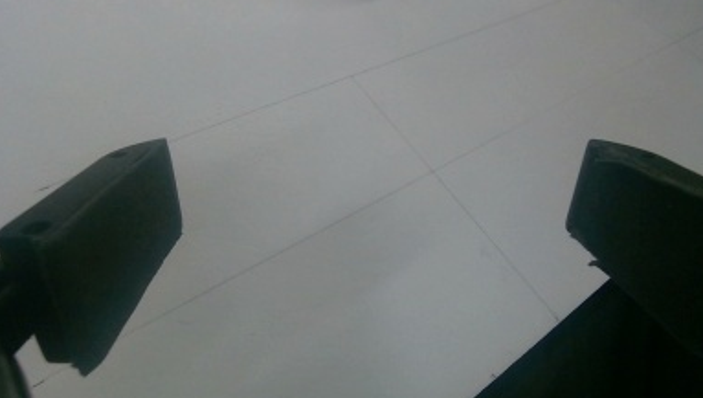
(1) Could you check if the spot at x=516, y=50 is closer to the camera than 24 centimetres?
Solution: no
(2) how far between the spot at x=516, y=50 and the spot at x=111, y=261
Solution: 34.1 centimetres
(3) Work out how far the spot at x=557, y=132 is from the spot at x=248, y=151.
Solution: 21.4 centimetres
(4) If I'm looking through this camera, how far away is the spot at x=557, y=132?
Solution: 28.4 centimetres
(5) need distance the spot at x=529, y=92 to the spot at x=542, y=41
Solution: 7.1 centimetres
